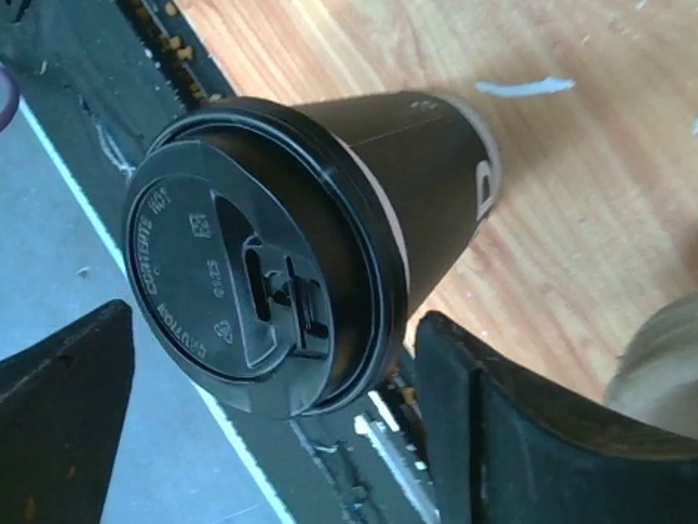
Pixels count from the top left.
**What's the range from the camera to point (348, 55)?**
The depth is 256 millimeters.

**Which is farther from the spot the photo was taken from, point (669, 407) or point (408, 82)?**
Point (408, 82) is further.

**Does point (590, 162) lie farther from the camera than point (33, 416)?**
Yes

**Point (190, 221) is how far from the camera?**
Estimated at 165 millimeters.

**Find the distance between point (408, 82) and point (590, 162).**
Roughly 73 millimeters.

